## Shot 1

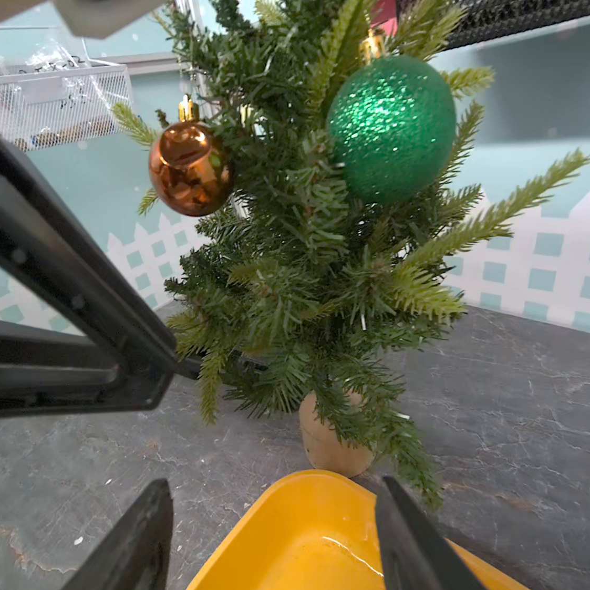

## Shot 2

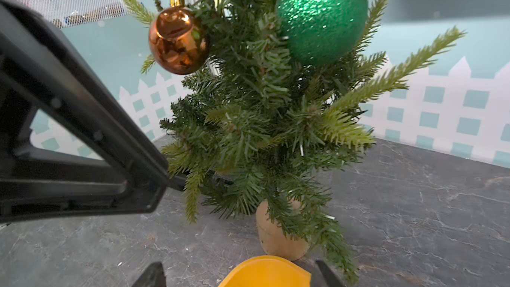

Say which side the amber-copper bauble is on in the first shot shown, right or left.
Left.
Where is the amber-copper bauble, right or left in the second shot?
Left.
